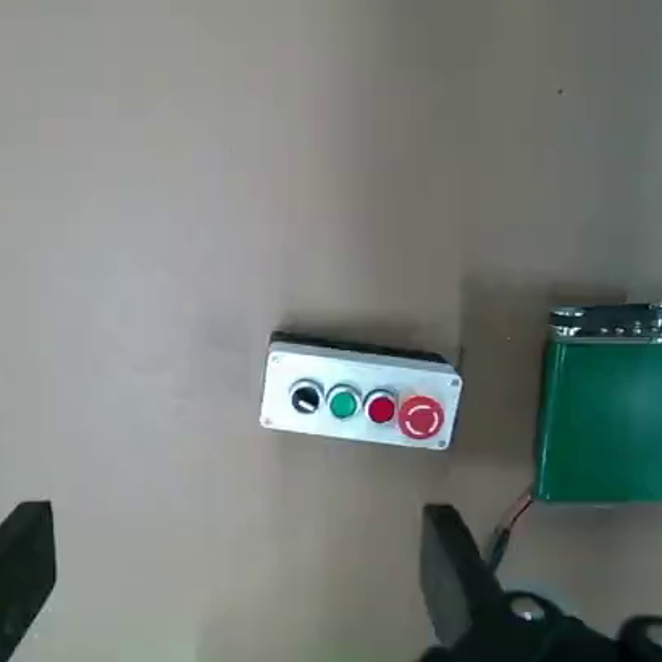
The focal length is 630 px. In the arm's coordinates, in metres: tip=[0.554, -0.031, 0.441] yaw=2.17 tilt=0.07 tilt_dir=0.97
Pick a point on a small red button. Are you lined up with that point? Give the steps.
Small red button: pixel (422, 415)
Spot straight below the gripper: (263, 276)
Gap right in the picture ≈ 0.136 m
Gap up in the picture ≈ -0.111 m
Picture right, in the arm's axes = (cos(yaw), sin(yaw)) = (cos(2.17), sin(2.17)) = (-0.564, 0.826)
Picture up, in the arm's axes = (-sin(yaw), cos(yaw)) = (-0.826, -0.564)
Move = gap right * picture right + gap up * picture up = 0.136 * (-0.564, 0.826) + (-0.111) * (-0.826, -0.564) = (0.015, 0.175) m
Goal = tip + move = (0.554, -0.031) + (0.015, 0.175) = (0.569, 0.144) m
Length of the move = sqrt(0.015^2 + 0.175^2) = 0.176 m
Lined up (within 0.02 m)? 0.176 >= 0.02, so no
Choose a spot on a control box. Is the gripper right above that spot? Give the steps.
Control box: pixel (328, 389)
Spot straight below the gripper: (263, 276)
Gap right in the picture ≈ 0.057 m
Gap up in the picture ≈ -0.092 m
Picture right, in the arm's axes = (cos(yaw), sin(yaw)) = (cos(2.17), sin(2.17)) = (-0.564, 0.826)
Picture up, in the arm's axes = (-sin(yaw), cos(yaw)) = (-0.826, -0.564)
Move = gap right * picture right + gap up * picture up = 0.057 * (-0.564, 0.826) + (-0.092) * (-0.826, -0.564) = (0.044, 0.099) m
Goal = tip + move = (0.554, -0.031) + (0.044, 0.099) = (0.598, 0.068) m
Length of the move = sqrt(0.044^2 + 0.099^2) = 0.108 m
Lined up (within 0.02 m)? 0.108 >= 0.02, so no
